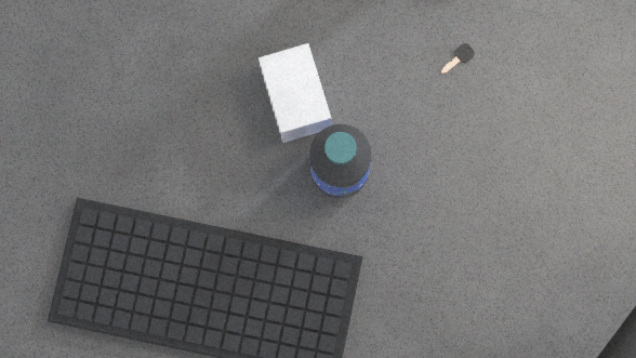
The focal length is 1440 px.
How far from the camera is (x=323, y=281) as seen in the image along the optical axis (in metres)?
1.464

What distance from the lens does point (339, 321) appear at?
145.8 cm

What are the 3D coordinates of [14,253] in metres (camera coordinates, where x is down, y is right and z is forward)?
(0.077, -0.314, 1.489)

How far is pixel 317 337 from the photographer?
4.777 feet

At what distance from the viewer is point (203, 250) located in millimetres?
1473

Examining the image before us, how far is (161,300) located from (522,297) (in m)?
0.369

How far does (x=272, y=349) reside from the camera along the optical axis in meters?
1.455

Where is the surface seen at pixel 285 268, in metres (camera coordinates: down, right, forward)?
(0.091, -0.034, 1.467)

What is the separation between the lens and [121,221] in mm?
1476

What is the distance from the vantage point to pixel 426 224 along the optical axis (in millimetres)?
1489

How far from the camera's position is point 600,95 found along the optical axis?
150.7cm

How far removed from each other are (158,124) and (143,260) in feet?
0.475

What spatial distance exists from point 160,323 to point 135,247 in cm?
8.2

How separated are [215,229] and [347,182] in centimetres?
16.2
